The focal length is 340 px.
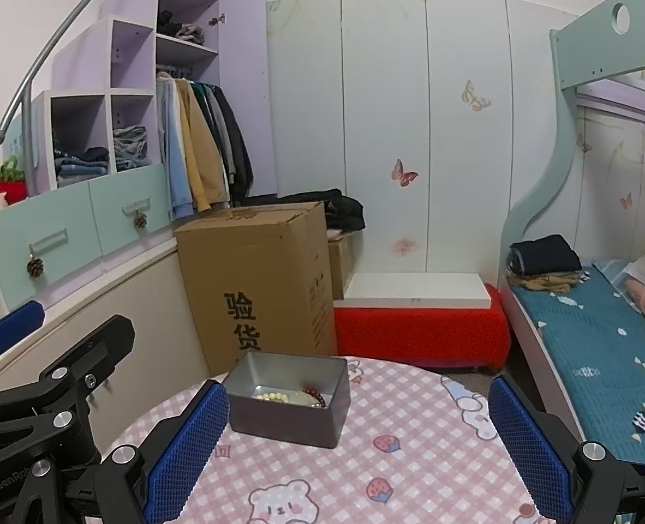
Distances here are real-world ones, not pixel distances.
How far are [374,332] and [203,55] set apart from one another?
63.01 inches

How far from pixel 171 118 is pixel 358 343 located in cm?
122.4

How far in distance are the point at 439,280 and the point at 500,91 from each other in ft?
3.23

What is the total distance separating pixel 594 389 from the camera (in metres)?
0.67

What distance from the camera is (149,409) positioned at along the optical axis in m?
0.92

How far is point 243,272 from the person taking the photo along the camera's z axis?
3.455 ft

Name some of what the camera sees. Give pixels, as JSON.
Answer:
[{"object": "cream beads", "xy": [269, 397]}]

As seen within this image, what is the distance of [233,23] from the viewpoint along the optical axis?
4.498ft

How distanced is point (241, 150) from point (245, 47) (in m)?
0.56

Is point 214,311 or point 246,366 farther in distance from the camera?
point 214,311

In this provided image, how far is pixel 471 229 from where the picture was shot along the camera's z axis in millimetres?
1548

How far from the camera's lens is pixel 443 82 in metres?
1.35

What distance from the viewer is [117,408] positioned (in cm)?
78.7

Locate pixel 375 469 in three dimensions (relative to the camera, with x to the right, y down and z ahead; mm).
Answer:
(54, 226, 316)

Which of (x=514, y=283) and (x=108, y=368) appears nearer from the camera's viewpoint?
(x=108, y=368)

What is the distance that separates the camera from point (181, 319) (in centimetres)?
113.5

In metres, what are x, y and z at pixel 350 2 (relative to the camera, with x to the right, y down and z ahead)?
(0.099, -1.294, 1.301)
